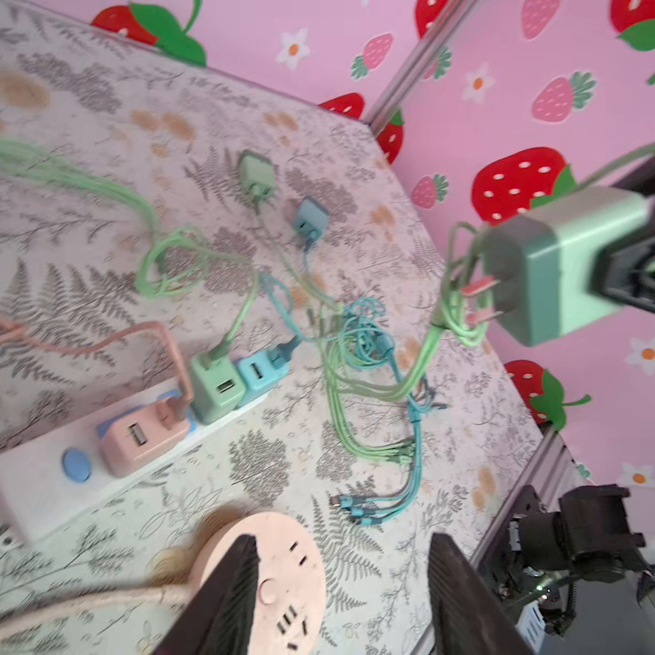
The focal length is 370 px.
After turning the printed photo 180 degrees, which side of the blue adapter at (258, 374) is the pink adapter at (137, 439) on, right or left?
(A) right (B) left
A
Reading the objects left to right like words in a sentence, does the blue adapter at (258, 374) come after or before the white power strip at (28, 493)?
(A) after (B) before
A
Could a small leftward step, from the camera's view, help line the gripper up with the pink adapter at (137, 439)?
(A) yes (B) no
A
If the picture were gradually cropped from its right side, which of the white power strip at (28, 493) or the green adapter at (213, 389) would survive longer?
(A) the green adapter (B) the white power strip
B
